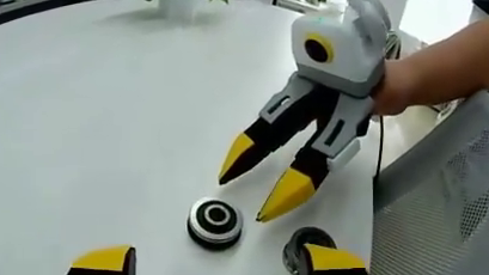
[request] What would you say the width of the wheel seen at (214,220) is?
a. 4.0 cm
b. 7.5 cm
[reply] a
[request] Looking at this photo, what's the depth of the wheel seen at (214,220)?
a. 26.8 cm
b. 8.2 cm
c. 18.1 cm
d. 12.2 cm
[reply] c
